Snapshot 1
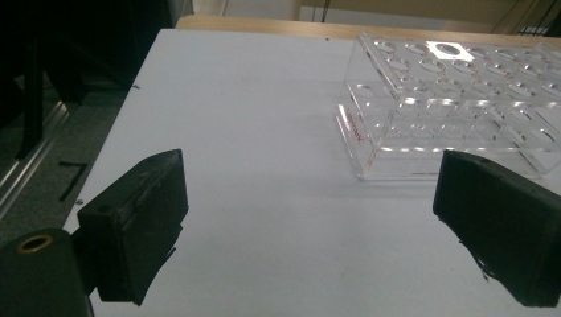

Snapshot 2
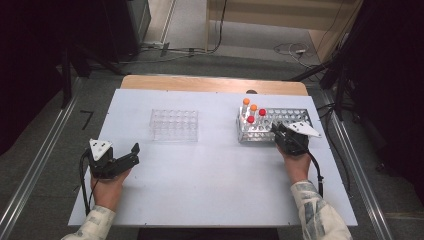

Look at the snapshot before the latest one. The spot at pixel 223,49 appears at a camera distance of 31.9 cm.
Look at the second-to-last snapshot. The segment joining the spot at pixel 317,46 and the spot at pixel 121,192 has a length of 32.4 cm.
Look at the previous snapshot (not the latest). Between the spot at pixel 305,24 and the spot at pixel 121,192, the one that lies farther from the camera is the spot at pixel 305,24.
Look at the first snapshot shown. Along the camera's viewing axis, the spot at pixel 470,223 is 8.4 cm out.
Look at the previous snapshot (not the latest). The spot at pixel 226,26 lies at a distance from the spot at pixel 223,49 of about 10.8 cm.
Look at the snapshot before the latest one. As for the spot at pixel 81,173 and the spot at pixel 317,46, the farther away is the spot at pixel 81,173.
